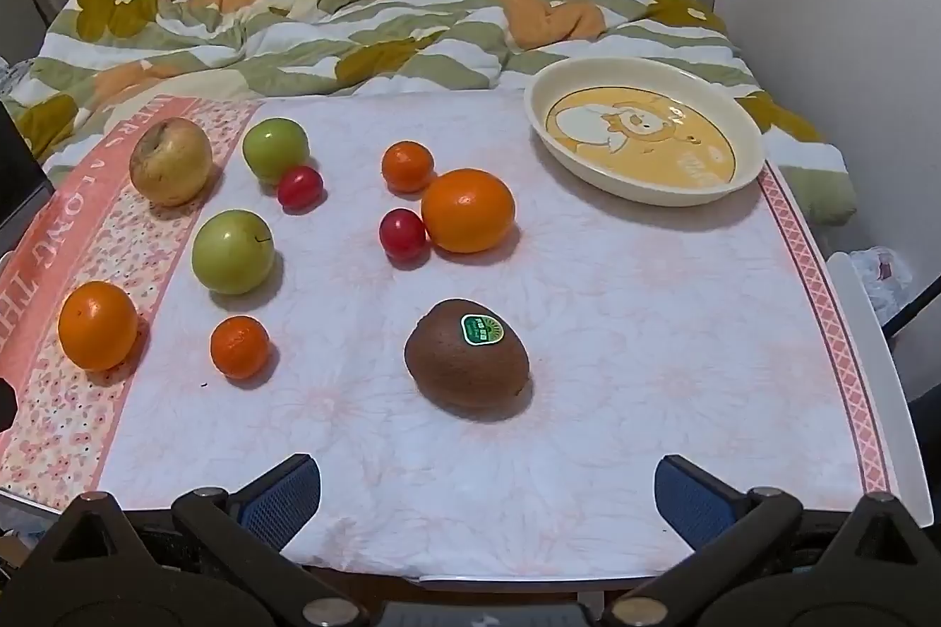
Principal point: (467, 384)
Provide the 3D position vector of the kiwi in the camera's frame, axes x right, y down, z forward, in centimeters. (-0.8, 1.1, 25.4)
